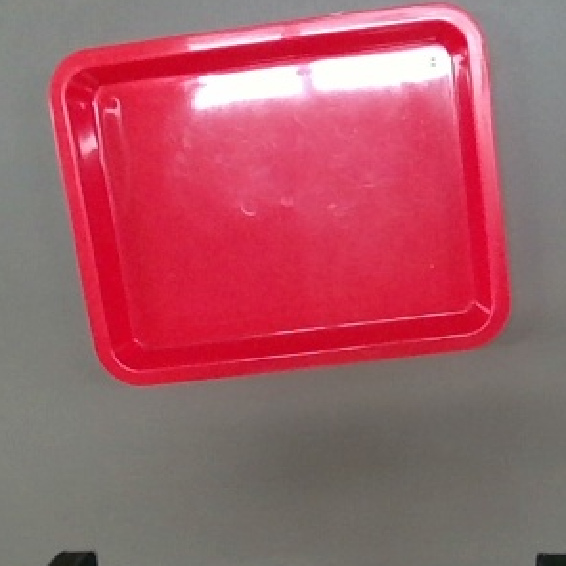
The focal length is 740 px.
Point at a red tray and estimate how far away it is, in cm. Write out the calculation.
Location: (282, 195)
Opposite edges: (72, 220), (498, 171)
Span in pixels = sqrt((498 - 72)^2 + (220 - 171)^2) = 429 px
Actual span: about 33.4 cm
Distance from the camera = focal length * actual span / span in pixels = 740 * 33.4 / 429 = 57.6 cm
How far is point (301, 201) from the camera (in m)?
0.606
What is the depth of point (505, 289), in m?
0.589
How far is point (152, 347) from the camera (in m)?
0.628
